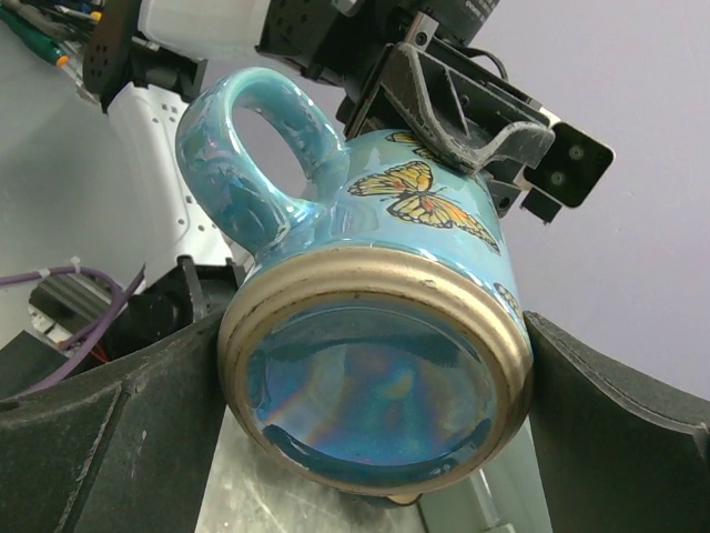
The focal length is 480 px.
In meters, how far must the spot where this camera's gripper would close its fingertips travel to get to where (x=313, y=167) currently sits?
0.069

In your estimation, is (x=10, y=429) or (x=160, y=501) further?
(x=160, y=501)

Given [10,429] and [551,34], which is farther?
[551,34]

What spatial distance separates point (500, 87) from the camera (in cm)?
24.8

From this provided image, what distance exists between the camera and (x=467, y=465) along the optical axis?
12.9 cm

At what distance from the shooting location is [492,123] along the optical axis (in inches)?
9.25

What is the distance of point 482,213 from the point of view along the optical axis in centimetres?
14.9

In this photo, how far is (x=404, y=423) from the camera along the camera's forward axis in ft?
0.426

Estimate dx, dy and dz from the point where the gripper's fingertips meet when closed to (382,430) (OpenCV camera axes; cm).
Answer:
(0.0, 2.7, -1.7)

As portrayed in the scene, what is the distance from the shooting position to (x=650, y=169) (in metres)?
0.584

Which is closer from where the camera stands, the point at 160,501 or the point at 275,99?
the point at 160,501

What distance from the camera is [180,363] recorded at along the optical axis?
11.5cm

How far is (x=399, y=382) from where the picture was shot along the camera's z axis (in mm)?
125

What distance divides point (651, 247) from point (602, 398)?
2.168 ft

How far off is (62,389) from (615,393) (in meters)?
0.101

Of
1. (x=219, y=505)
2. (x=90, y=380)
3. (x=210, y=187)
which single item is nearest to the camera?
(x=90, y=380)

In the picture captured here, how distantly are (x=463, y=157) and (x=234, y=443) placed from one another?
0.457 metres

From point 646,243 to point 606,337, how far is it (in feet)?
0.546

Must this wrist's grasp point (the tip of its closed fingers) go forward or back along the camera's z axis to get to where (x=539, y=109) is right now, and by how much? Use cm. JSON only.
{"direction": "forward", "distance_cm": 10.7}

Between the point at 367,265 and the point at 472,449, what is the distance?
59 mm

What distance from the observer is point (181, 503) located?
0.383 ft

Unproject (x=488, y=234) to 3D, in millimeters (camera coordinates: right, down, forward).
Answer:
(39, -9, 139)

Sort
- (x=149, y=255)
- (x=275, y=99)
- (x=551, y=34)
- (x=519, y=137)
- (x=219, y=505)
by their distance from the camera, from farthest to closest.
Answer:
(x=551, y=34) → (x=219, y=505) → (x=149, y=255) → (x=519, y=137) → (x=275, y=99)

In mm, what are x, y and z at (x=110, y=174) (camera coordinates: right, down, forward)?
(-291, -110, 600)

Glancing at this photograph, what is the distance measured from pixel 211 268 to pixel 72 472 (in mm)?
360

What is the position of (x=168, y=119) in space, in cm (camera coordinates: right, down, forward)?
(-17.7, -14.0, 47.2)

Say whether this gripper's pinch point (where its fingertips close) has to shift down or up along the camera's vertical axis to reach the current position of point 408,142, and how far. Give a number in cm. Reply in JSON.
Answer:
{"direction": "up", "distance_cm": 6.5}
